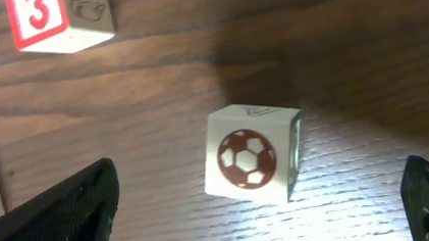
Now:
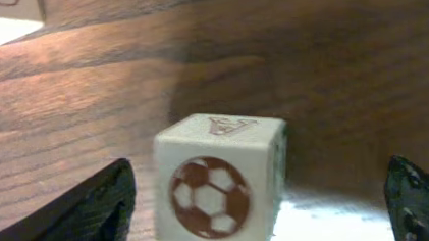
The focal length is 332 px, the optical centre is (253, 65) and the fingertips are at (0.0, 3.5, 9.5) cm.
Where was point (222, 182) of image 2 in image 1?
[256, 148]
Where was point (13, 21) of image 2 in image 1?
[96, 32]
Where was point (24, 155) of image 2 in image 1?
[95, 137]
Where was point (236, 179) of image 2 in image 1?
[267, 146]
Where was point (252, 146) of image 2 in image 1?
[278, 123]
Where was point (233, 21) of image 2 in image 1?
[261, 35]
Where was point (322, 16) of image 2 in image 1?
[329, 32]
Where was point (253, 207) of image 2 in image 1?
[278, 166]
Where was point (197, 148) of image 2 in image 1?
[238, 124]
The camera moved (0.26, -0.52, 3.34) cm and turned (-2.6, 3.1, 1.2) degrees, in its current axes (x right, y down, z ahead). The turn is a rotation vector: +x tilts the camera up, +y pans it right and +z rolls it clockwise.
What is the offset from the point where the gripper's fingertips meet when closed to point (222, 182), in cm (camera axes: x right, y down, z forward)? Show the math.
In image 1: (256, 148)
Lens distortion: small
With the camera's turn undone = (256, 148) rotated by (2.6, -3.1, -1.2) degrees = (240, 132)
Shift in y = 132 - 182 = -50 px
Pixels from centre = 132 - 65 = 67 px
Depth = (focal length · move down - pixels from centre · move ahead) / shift = (332 · (-0.52) - 67 · 3.34) / (-50) = (-172.64 - 223.78) / (-50) = -396.42 / (-50) = 7.9 cm
Right of the camera = (x - centre x) · depth / focal length = (222 - 253) · 7.9 / 332 = -0.7 cm
Down from the camera = (y - centre y) · depth / focal length = (182 - 65) · 7.9 / 332 = 2.8 cm
Offset = (right, down, depth) - fingertips = (-0.7, 2.8, 7.9) - (0.0, 3.5, 9.5) = (-0.7, -0.7, -1.6) cm
Is that point where the fingertips would close? maybe
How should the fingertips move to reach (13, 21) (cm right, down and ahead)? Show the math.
In image 1: (96, 32)
Lens distortion: small
With the camera's turn undone = (96, 32) rotated by (2.6, -3.1, -1.2) degrees = (72, 19)
Shift in x = 72 - 13 = 59 px
Pixels from centre = 72 - 253 = -181 px
Depth = (focal length · move right - pixels from centre · move ahead) / shift = (332 · 0.26 - (-181) · 3.34) / 59 = (86.32 - (-604.54)) / 59 = 690.86 / 59 = 11.7 cm
Right of the camera ≈ -8.6 cm
Down from the camera ≈ -1.6 cm
Offset = (right, down, depth) - fingertips = (-8.6, -1.6, 11.7) - (0.0, 3.5, 9.5) = (-8.6, -5.1, 2.2) cm
Is that point where the fingertips would close? no
